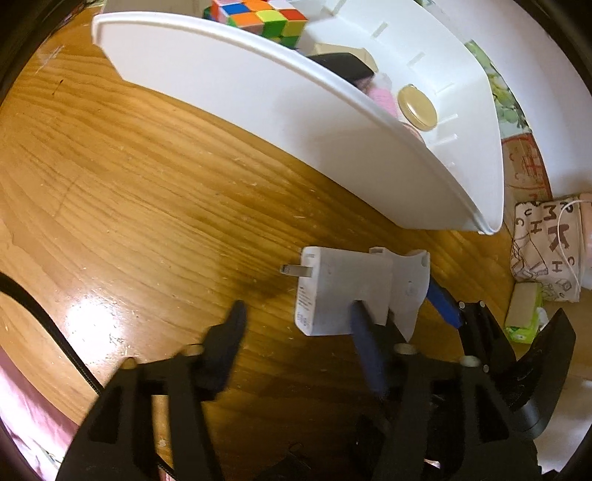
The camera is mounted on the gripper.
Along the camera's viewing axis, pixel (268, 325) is 14.7 cm out.
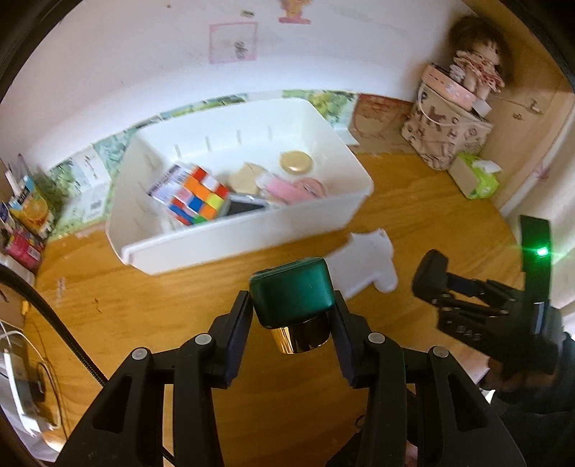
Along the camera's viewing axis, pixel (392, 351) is 6.6 cm out.
